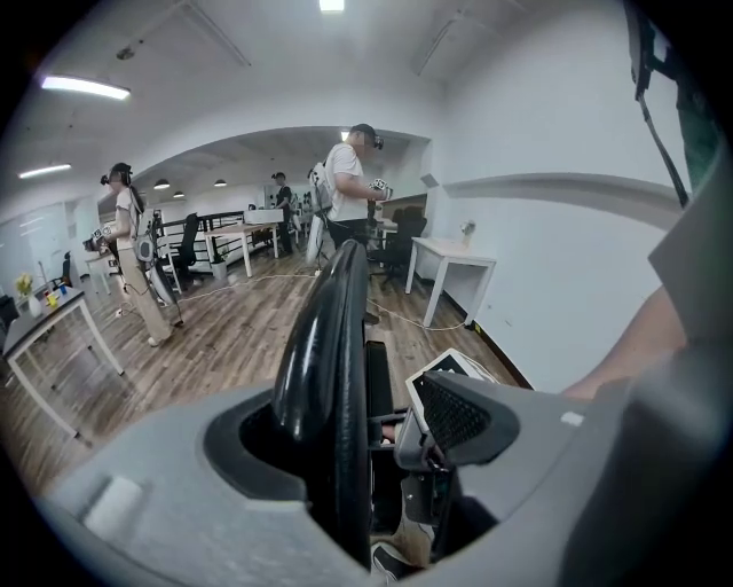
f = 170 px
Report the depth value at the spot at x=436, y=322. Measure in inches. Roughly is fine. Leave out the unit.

72

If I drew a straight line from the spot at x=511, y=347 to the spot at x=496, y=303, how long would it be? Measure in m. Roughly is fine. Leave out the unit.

0.44

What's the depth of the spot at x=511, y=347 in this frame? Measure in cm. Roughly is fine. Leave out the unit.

120

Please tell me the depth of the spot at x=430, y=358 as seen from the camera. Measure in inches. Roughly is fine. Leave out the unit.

53

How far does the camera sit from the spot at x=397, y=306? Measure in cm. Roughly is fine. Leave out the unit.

209

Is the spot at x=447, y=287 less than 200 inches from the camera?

yes

